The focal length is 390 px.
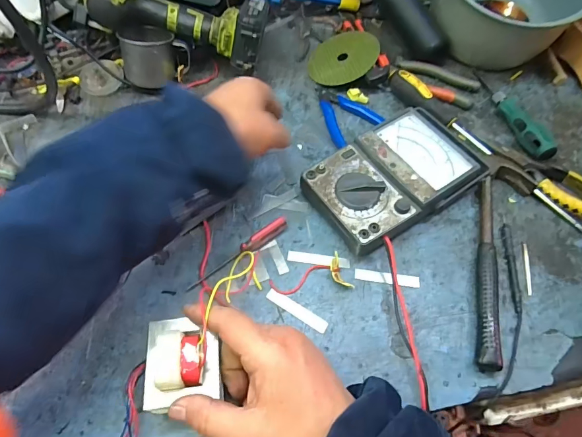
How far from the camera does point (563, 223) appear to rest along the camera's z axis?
445 mm

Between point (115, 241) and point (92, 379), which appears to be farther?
point (92, 379)

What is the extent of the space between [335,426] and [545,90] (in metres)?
0.56

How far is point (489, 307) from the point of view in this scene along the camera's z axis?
0.37 m

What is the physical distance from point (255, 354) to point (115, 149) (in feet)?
0.56

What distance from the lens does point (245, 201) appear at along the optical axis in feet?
1.46

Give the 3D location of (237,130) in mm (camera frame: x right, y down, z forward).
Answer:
(-43, -71, 312)

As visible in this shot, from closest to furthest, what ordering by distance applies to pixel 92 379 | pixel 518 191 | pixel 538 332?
pixel 92 379 < pixel 538 332 < pixel 518 191

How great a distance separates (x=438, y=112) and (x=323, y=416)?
0.41m

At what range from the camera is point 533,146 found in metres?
0.48

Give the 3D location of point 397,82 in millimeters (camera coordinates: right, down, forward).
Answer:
(146, -186, 530)

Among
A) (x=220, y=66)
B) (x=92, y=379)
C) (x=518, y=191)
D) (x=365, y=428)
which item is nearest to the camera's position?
(x=365, y=428)

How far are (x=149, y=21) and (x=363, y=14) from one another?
1.156 ft

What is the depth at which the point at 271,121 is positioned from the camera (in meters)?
0.35

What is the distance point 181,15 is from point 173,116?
292mm

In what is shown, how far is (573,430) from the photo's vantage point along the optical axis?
1.01 m

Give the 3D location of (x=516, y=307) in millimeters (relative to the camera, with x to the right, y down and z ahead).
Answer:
(225, 89, 387)

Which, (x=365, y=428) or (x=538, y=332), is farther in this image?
(x=538, y=332)

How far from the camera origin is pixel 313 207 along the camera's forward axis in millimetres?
440

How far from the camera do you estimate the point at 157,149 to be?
25.9 centimetres

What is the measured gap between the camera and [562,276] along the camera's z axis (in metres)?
0.41

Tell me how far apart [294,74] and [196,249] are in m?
0.30

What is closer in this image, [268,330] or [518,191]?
[268,330]
